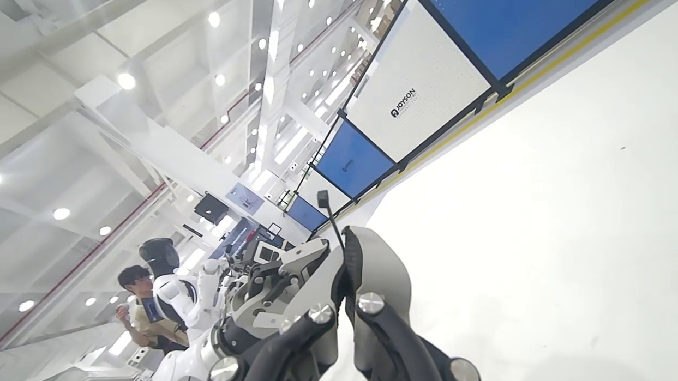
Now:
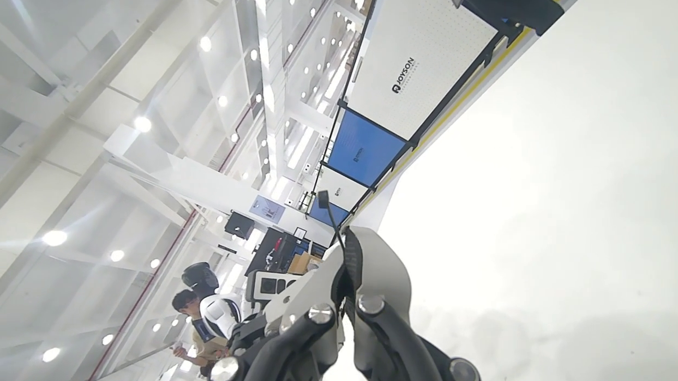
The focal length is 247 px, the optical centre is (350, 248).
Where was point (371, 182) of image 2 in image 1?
[355, 194]
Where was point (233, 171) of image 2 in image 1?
[215, 152]
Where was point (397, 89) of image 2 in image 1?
[395, 114]
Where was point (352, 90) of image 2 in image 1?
[353, 103]
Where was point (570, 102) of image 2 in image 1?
[541, 160]
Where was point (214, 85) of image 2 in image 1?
[213, 62]
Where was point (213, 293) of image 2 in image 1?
[170, 272]
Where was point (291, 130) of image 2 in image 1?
[285, 126]
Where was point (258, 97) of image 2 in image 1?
[258, 85]
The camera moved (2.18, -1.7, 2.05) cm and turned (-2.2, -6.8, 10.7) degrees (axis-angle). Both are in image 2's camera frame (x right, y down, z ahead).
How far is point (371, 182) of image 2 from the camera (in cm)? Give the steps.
In image 1: (355, 194)
Lens distortion: small
Corrected for the turn = (355, 194) rotated by (2.2, 6.8, -10.7) degrees = (373, 181)
Parallax in x = 373 - 371 = 2 px, too small to triangulate
Depth: about 412.7 cm
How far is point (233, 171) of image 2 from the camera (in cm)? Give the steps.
In image 1: (215, 152)
Lens distortion: small
Corrected for the turn = (215, 152) rotated by (2.2, 6.8, -10.7) degrees = (234, 170)
Parallax in x = 234 - 233 = 1 px, too small to triangulate
Depth: about 609.1 cm
